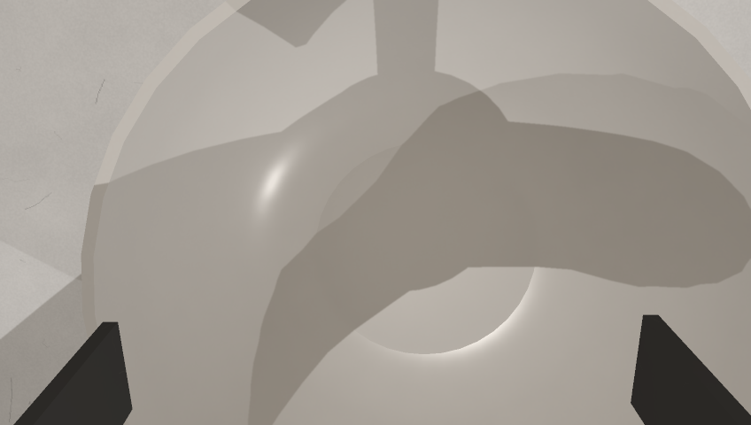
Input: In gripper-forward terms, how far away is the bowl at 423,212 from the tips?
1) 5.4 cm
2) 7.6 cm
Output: 2) 7.6 cm
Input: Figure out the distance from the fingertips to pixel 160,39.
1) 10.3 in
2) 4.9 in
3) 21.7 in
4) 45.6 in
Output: 2) 4.9 in
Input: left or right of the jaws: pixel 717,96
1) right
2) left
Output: 1) right
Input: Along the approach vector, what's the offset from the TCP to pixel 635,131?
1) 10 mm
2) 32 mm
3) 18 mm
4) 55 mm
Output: 4) 55 mm
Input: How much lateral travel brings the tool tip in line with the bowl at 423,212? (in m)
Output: 0.015 m right
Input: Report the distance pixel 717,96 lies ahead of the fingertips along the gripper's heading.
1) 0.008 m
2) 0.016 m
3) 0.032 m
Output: 3) 0.032 m
